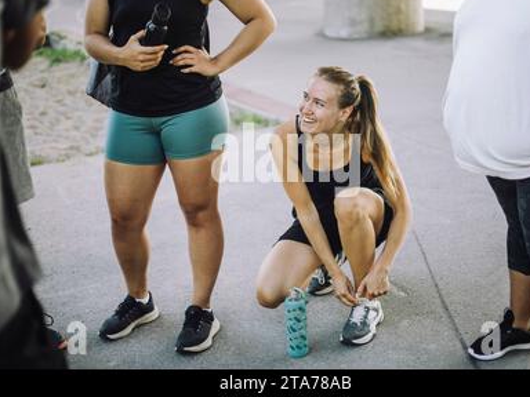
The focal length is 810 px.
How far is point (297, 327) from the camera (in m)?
3.04
